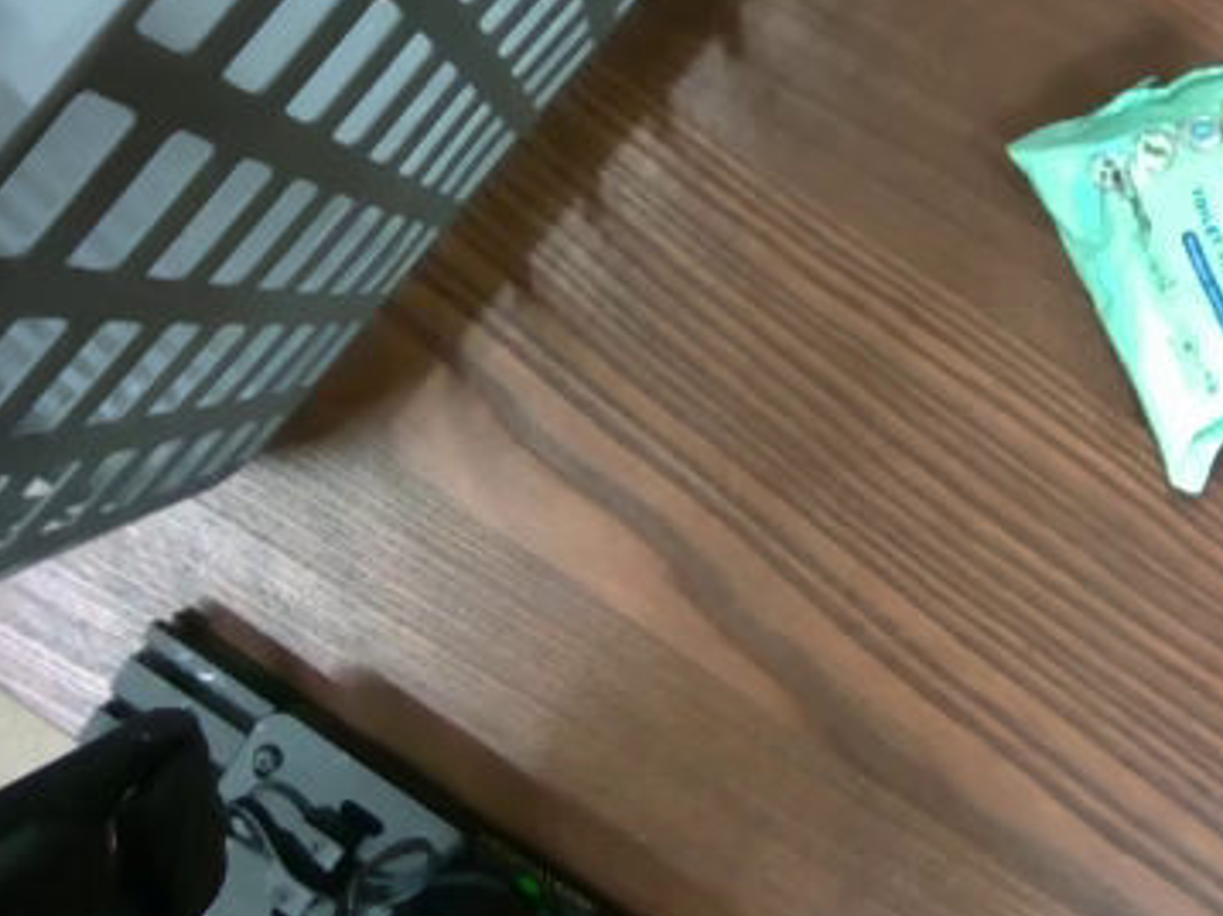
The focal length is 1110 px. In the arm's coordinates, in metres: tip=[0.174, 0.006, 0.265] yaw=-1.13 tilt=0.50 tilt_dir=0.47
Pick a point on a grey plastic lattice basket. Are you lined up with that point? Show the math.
Grey plastic lattice basket: at (15, 305)
Where the gripper would land: (765, 511)
Offset right in the picture ≈ -0.107 m
Offset up in the picture ≈ 0.046 m
Picture right, in the arm's axes = (cos(yaw), sin(yaw)) = (cos(-1.13), sin(-1.13)) = (0.427, -0.904)
Picture up, in the arm's axes = (-sin(yaw), cos(yaw)) = (0.904, 0.427)
Move = offset right * picture right + offset up * picture up = -0.107 * (0.427, -0.904) + 0.046 * (0.904, 0.427) = (-0.004, 0.116) m
Target = tip + move = (0.174, 0.006) + (-0.004, 0.116) = (0.170, 0.122) m
Distance to move = sqrt((-0.004)^2 + 0.116^2) = 0.116 m
Lined up (within 0.02 m)? 0.116 >= 0.02, so no
